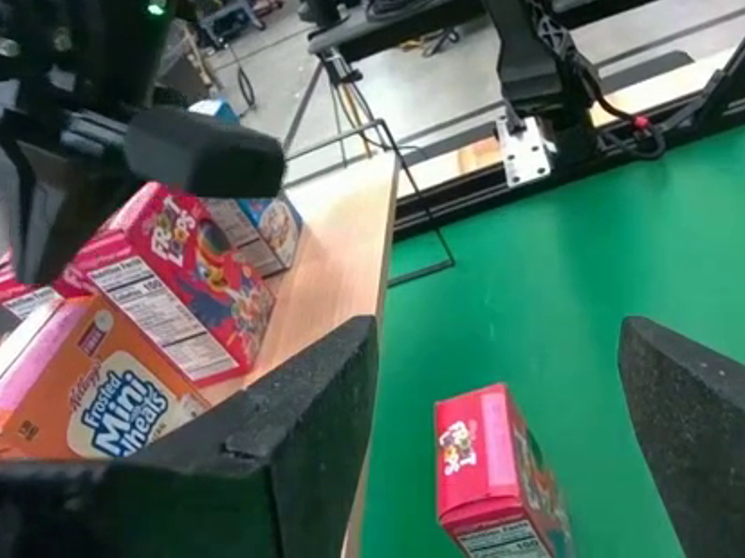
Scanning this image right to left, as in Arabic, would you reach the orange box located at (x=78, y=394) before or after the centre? after
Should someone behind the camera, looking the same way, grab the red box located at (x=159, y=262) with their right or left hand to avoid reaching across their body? left
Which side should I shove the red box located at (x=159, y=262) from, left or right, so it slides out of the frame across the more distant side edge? left
